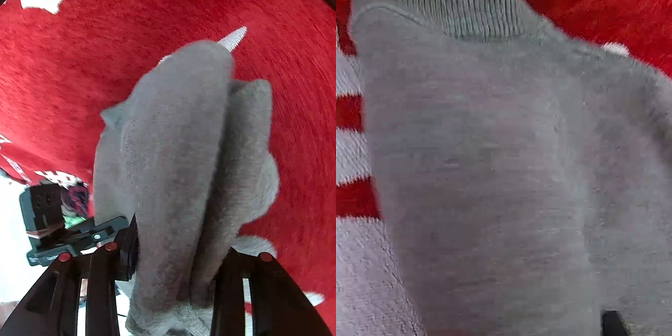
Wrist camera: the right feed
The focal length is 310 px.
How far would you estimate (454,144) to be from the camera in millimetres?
101

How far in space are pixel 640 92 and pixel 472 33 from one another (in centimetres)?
9.8

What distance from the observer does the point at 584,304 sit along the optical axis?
101 mm

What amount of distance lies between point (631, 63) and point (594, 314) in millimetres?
145

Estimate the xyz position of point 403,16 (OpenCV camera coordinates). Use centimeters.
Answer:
(-4.3, -6.8, 12.0)

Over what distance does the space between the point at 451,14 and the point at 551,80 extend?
0.191ft

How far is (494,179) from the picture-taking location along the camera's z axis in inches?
3.94

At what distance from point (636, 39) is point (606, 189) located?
0.12 metres

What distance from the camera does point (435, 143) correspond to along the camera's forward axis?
100 millimetres

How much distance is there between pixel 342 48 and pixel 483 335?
148 mm

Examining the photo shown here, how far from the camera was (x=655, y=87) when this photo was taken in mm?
168

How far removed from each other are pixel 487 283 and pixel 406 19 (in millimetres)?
111

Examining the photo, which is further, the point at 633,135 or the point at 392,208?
the point at 633,135

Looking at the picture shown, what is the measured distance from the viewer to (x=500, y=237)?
0.10m

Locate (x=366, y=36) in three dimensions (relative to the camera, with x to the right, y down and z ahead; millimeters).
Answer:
(-58, -59, 116)

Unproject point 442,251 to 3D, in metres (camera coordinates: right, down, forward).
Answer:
(-0.019, 0.025, 0.091)

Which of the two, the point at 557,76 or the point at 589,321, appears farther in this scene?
the point at 557,76

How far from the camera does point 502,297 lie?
0.294 ft

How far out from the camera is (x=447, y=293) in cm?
8.8

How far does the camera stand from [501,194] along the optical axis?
99mm

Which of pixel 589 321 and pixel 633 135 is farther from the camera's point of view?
pixel 633 135
